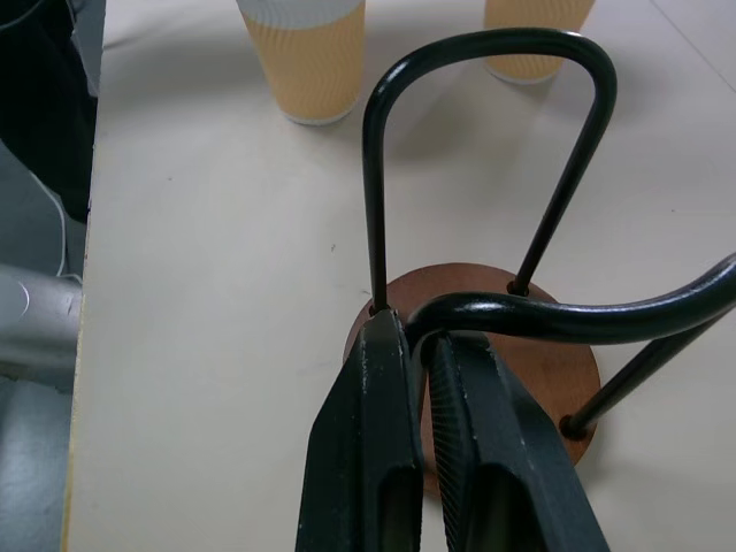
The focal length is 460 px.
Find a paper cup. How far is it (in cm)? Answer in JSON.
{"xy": [307, 40], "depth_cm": 23.0}
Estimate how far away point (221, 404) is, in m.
0.203
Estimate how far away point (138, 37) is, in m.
0.327
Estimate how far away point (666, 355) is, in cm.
10.8
